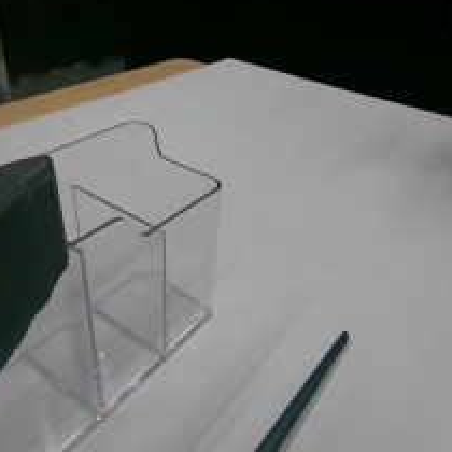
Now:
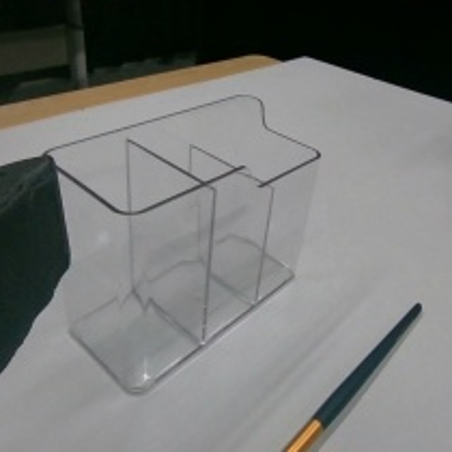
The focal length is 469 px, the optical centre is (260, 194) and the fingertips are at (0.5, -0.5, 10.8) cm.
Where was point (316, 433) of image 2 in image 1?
out of view
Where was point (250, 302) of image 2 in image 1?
[160, 353]
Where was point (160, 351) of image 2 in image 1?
[57, 426]
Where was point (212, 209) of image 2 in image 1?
[82, 272]
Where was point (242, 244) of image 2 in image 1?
[147, 285]
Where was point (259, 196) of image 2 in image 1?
[146, 244]
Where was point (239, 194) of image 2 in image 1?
[119, 247]
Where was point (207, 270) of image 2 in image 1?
[91, 331]
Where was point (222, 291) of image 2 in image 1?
[128, 343]
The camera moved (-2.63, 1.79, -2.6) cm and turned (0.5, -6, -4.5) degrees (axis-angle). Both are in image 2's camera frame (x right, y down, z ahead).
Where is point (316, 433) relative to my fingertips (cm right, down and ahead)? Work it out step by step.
Match in image 1: out of view, so can't triangulate
Depth ≈ 19.9 cm
Right of the camera = (x - centre x) × depth / focal length = (316 - 260) × 19.9 / 469 = 2.4 cm
Down from the camera = (y - centre y) × depth / focal length = (433 - 194) × 19.9 / 469 = 10.1 cm
From the fingertips = (right, down, depth) - fingertips = (2.4, 10.1, 19.9) - (0.5, -0.5, 10.8) = (1.9, 10.6, 9.1) cm
Would closing now pinch that exact spot? no
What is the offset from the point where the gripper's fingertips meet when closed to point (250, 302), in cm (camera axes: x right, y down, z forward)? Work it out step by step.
Match in image 1: (160, 353)
Lens distortion: small
Corrected for the turn = (160, 353) rotated by (-0.5, 6, 4.5) degrees = (198, 348)
Parallax in x = 198 - 250 = -52 px
Pixels from centre = 198 - 260 = -62 px
Depth = (focal length × move right - pixels from centre × move ahead) / parallax = (469 × (-2.63) - (-62) × (-2.6)) / (-52) = (-1233.47 - 161.2) / (-52) = -1394.67 / (-52) = 26.8 cm
Right of the camera = (x - centre x) × depth / focal length = (250 - 260) × 26.8 / 469 = -0.6 cm
Down from the camera = (y - centre y) × depth / focal length = (302 - 194) × 26.8 / 469 = 6.2 cm
From the fingertips = (right, down, depth) - fingertips = (-0.6, 6.2, 26.8) - (0.5, -0.5, 10.8) = (-1.1, 6.7, 16.0) cm
Would closing now pinch that exact spot? no
